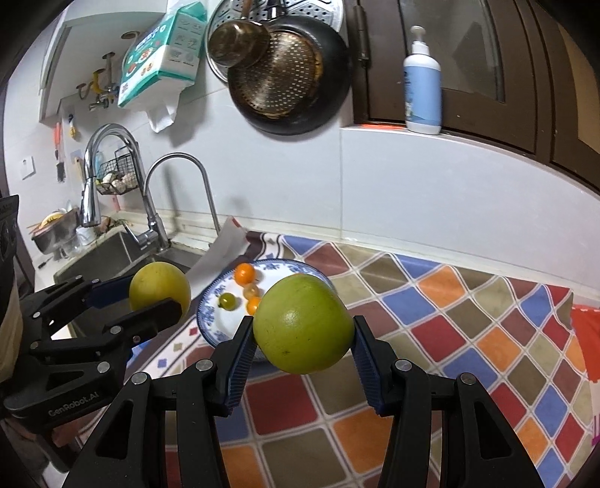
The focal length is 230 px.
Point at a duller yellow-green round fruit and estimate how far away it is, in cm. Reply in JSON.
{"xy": [303, 326], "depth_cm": 9.3}
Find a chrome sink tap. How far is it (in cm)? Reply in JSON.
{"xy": [155, 231], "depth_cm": 54.5}
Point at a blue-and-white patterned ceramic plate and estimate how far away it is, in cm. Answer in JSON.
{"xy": [217, 324], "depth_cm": 31.8}
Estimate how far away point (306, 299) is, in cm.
9.8
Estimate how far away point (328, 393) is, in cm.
22.9
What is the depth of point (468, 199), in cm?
29.1
